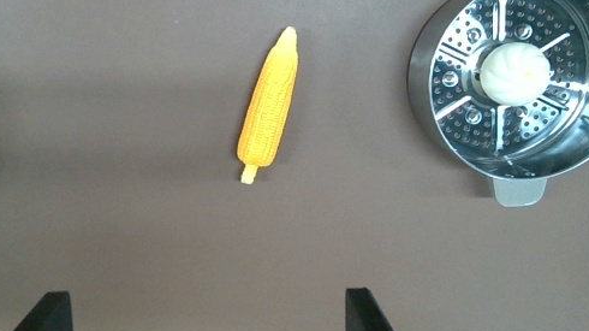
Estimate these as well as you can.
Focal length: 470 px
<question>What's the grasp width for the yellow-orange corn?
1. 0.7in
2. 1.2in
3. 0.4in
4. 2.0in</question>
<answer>4.</answer>
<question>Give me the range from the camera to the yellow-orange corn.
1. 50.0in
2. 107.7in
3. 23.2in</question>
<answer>3.</answer>
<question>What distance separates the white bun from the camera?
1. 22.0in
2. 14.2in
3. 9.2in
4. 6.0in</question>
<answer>1.</answer>
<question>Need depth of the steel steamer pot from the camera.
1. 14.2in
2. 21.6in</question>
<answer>2.</answer>
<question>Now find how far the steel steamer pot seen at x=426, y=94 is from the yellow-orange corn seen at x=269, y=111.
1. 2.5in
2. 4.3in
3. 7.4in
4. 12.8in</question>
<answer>3.</answer>
